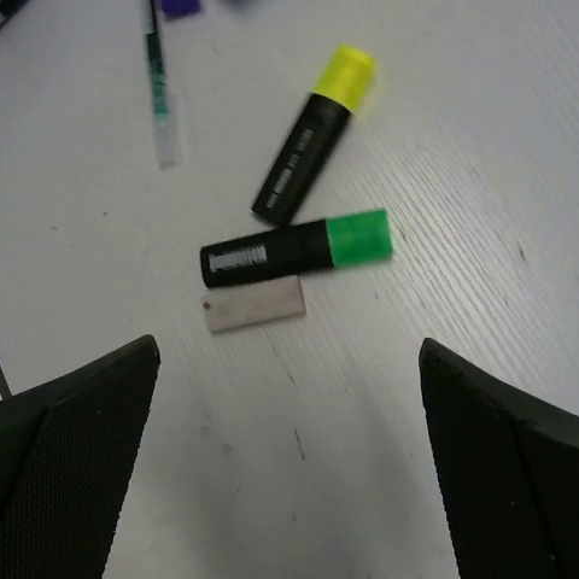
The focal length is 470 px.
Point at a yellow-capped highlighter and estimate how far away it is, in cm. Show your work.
Pixel: (339, 91)
Edge pixels: (264, 219), (362, 52)
Size in pixels = √((362 - 264)² + (219 - 52)²) = 194 px
Actual size ≈ 10.6 cm
Distance from the camera = focal length × actual size / size in pixels = 470 × 10.6 / 194 = 25.7 cm
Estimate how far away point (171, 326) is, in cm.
27.0
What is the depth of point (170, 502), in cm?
25.8
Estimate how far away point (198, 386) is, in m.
0.264
